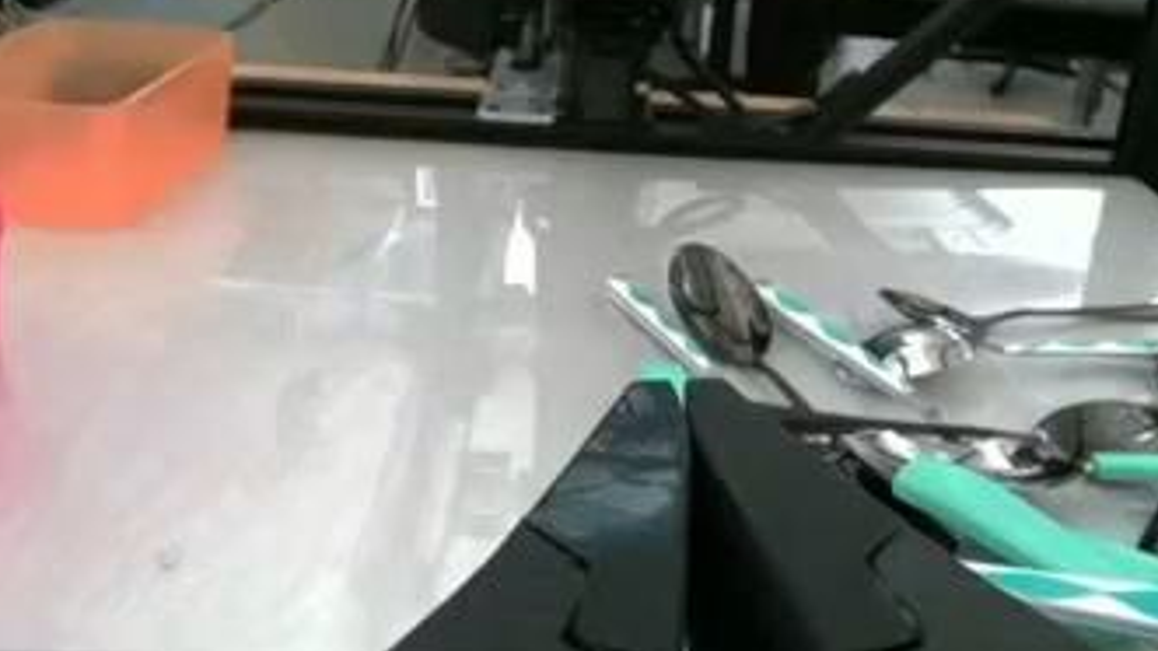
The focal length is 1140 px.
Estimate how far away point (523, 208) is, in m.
0.603
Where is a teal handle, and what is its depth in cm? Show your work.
Location: (956, 498)
Opposite edges: (908, 469), (1091, 572)
Span in pixels = √((1091 - 908)² + (572 - 469)²) = 210 px
Actual span ≈ 6.1 cm
Depth = focal length × actual span / span in pixels = 1140 × 6.1 / 210 = 33.1 cm
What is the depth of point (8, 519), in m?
0.349
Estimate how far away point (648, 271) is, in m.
0.536
